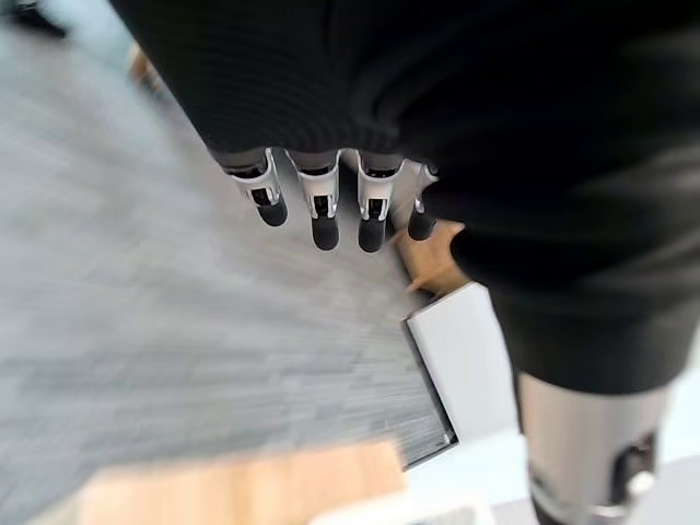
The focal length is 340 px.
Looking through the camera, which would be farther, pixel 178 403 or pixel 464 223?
pixel 178 403

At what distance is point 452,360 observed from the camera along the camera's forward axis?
1.529 m

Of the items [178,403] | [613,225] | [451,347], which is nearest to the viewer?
[613,225]

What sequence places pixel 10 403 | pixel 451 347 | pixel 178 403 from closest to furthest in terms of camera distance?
1. pixel 10 403
2. pixel 178 403
3. pixel 451 347

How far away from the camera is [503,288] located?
0.064 m

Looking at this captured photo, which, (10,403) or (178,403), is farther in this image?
(178,403)

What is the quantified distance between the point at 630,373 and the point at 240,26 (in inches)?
3.36

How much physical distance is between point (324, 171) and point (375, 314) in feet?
4.012

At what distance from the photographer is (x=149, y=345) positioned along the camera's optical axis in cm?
66.4

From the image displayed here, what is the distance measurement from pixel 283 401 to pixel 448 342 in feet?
3.024

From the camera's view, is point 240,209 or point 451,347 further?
point 451,347

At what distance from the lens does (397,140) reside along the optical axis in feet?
0.218

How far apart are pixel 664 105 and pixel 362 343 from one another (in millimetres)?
1179

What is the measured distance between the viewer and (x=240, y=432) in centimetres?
72.0

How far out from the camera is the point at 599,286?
53mm

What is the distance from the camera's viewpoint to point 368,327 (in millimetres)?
1275

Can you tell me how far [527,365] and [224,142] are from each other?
8.7cm

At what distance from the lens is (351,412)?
100.4cm

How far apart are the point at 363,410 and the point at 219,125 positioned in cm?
105.7

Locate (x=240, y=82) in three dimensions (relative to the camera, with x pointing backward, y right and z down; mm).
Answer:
(-66, -23, -39)

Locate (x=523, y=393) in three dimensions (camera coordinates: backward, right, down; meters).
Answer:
(-0.073, 0.035, 0.024)

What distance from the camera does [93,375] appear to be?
566mm

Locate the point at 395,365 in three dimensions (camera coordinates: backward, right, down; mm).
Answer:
(-1295, 143, 317)
